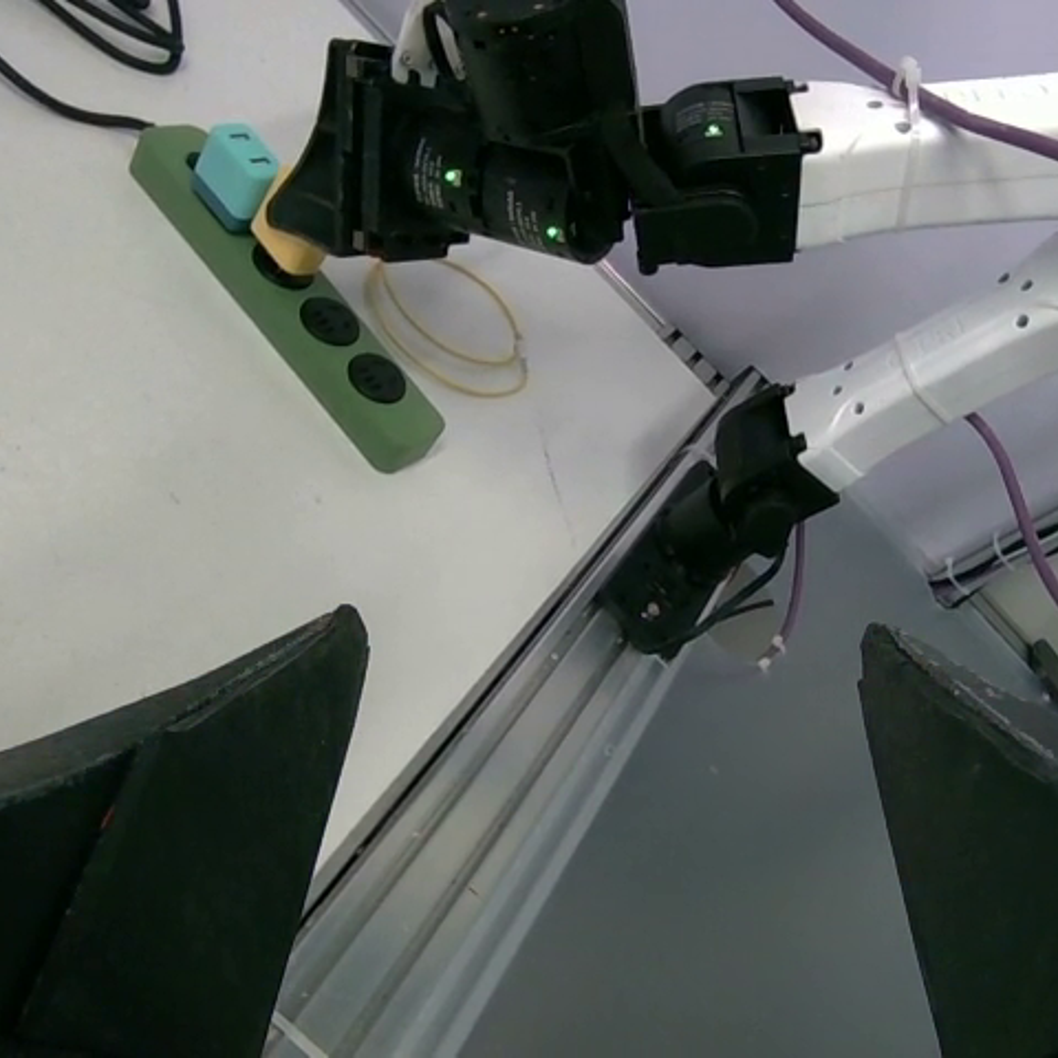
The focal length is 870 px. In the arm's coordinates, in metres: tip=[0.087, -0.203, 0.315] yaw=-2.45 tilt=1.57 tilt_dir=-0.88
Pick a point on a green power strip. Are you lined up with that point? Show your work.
Green power strip: pixel (311, 329)
Where the gripper would land, going straight down: (163, 969)
Offset right in the picture ≈ -0.044 m (as if seen from straight overhead; perspective puts the point's pixel right of the landing spot)
Offset up in the picture ≈ 0.336 m
Picture right, in the arm's axes = (cos(yaw), sin(yaw)) = (cos(-2.45), sin(-2.45)) = (-0.770, -0.638)
Picture up, in the arm's axes = (-sin(yaw), cos(yaw)) = (0.638, -0.770)
Move = offset right × picture right + offset up × picture up = -0.044 × (-0.770, -0.638) + 0.336 × (0.638, -0.770) = (0.248, -0.231) m
Goal = tip + move = (0.087, -0.203) + (0.248, -0.231) = (0.335, -0.434) m
Distance to move = √(0.248² + (-0.231)²) = 0.339 m
Lined up (within 0.02 m)? 0.339 ≥ 0.02, so no
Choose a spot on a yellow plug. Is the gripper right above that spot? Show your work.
Yellow plug: pixel (298, 258)
Where the gripper would land, going straight down: (163, 969)
Offset right in the picture ≈ -0.067 m (as if seen from straight overhead; perspective puts the point's pixel right of the landing spot)
Offset up in the picture ≈ 0.352 m
Picture right, in the arm's axes = (cos(yaw), sin(yaw)) = (cos(-2.45), sin(-2.45)) = (-0.770, -0.638)
Picture up, in the arm's axes = (-sin(yaw), cos(yaw)) = (0.638, -0.770)
Move = offset right × picture right + offset up × picture up = -0.067 × (-0.770, -0.638) + 0.352 × (0.638, -0.770) = (0.276, -0.228) m
Goal = tip + move = (0.087, -0.203) + (0.276, -0.228) = (0.363, -0.431) m
Distance to move = √(0.276² + (-0.228)²) = 0.358 m
Lined up (within 0.02 m)? 0.358 ≥ 0.02, so no
